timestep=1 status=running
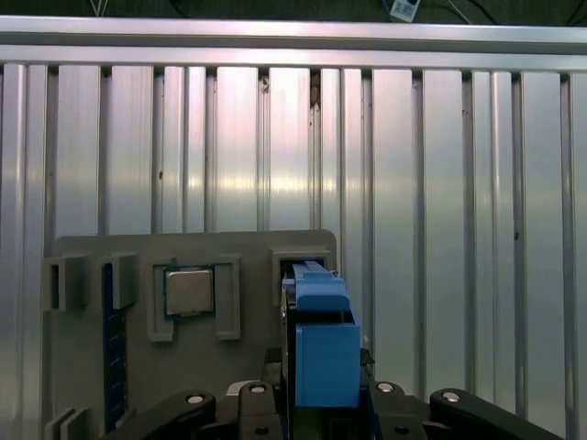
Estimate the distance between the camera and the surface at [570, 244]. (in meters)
0.286
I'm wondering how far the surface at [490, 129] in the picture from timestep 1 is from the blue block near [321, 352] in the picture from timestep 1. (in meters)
0.254
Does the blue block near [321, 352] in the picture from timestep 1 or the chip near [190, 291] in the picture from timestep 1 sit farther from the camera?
chip
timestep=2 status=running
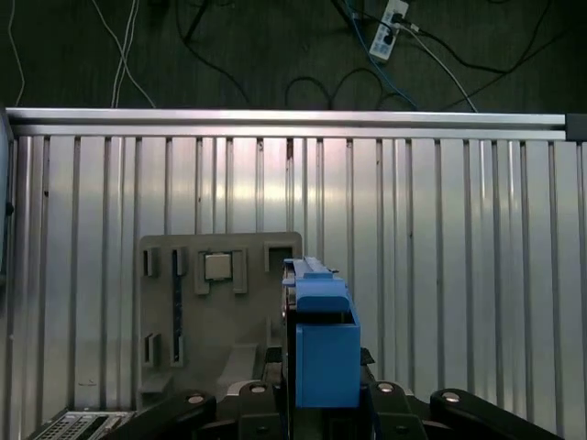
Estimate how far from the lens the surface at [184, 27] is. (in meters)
1.331
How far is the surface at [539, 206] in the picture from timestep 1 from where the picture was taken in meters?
0.285
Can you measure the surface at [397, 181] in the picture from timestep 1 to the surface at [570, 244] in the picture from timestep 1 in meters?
0.148
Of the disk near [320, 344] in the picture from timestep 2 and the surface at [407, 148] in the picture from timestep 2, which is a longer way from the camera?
surface at [407, 148] in the picture from timestep 2
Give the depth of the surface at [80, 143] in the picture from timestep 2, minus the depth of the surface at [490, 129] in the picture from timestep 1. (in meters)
0.195
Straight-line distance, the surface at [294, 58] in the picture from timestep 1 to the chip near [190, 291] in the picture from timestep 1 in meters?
0.193
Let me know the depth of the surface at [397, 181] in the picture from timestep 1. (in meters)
0.282
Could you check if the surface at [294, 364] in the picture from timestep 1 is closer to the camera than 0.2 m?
Yes.
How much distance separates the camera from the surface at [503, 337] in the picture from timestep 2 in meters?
0.483
